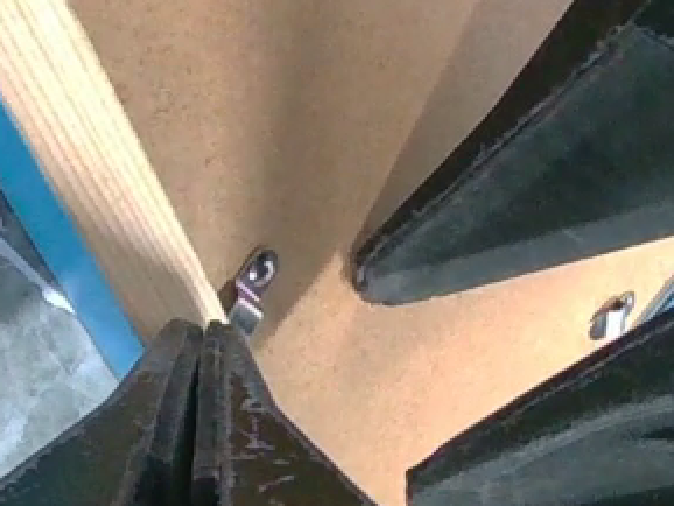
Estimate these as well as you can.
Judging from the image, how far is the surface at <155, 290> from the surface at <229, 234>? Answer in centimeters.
~2.4 centimetres
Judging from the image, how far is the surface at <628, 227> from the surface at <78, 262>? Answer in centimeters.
~9.7 centimetres
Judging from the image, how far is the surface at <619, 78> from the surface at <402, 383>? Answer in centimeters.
~8.6 centimetres
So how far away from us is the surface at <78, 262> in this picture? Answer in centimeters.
~14.9 centimetres
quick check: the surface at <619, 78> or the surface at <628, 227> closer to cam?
the surface at <619, 78>
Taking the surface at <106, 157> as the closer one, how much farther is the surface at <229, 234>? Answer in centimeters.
~3.6 centimetres
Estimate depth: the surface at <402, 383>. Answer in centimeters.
~21.6 centimetres
